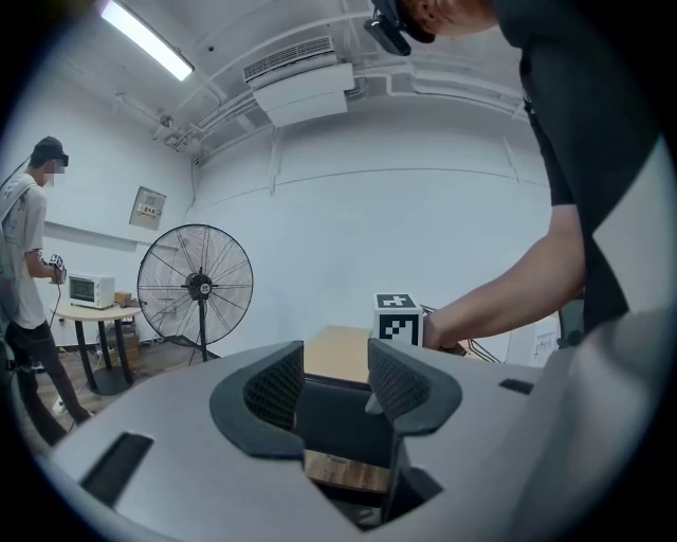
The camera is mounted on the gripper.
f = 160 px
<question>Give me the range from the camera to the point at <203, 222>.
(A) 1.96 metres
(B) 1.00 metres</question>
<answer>(A)</answer>
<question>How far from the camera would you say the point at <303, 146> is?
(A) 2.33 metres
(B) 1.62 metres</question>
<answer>(B)</answer>
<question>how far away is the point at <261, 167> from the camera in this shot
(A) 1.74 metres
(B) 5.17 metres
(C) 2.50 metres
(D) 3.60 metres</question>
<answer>(A)</answer>
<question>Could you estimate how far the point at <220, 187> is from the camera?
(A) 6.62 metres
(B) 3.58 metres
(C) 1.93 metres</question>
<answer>(C)</answer>
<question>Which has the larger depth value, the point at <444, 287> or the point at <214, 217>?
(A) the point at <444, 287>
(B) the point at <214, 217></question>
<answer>(B)</answer>
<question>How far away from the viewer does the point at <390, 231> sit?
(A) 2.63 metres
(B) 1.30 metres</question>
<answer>(B)</answer>
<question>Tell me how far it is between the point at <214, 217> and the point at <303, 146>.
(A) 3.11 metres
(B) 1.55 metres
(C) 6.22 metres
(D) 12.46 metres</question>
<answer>(B)</answer>
